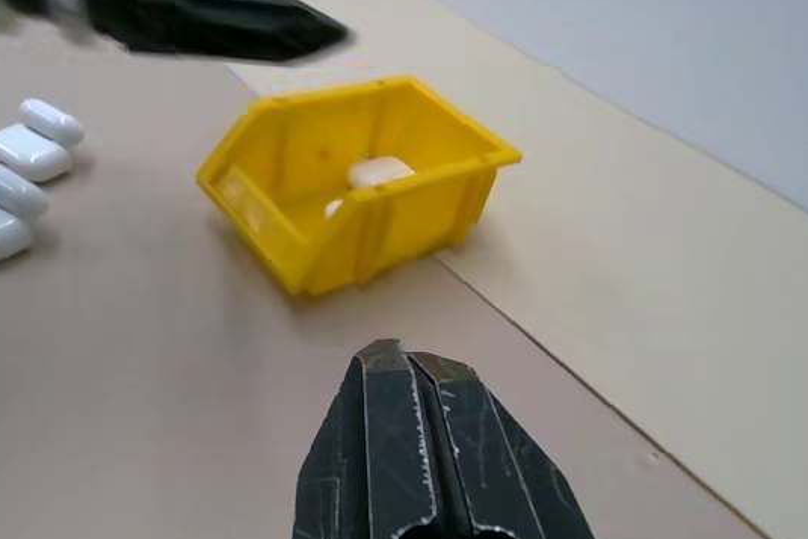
The yellow bin located at (280,165) width?
Answer: 5.8 inches
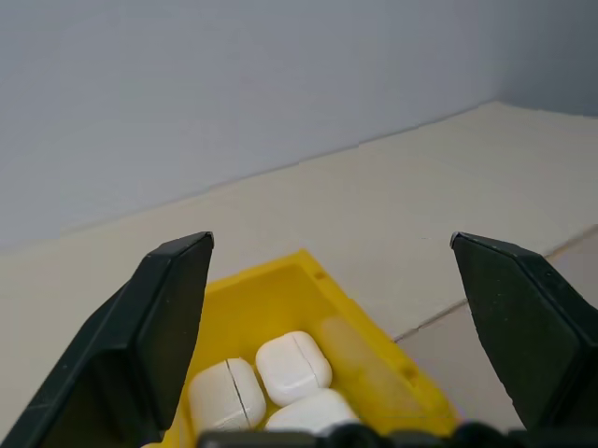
The white case located at (293,369) width?
Answer: 1.6 inches
